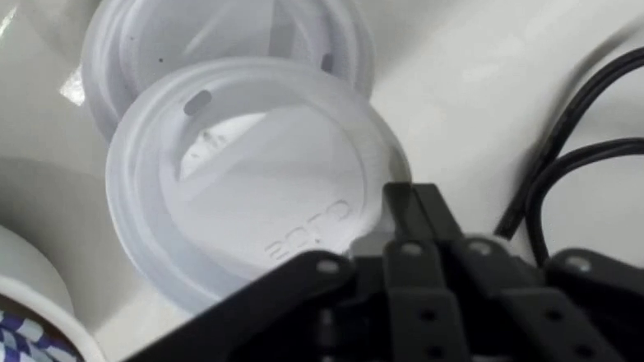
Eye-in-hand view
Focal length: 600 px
| the white paper cup lid at <271, 175> ↔ point <278, 138> distance | 11 millimeters |
| depth at the white paper cup lid at <271, 175> | 182 millimeters |
| point <613, 56> z distance from camera | 251 millimeters |
| point <76, 339> depth from viewpoint | 226 millimeters |
| sensor-to-point <278, 138> distance | 181 millimeters |
| point <531, 166> distance from viewpoint | 283 millimeters |
| depth to point <306, 90> | 178 millimeters |
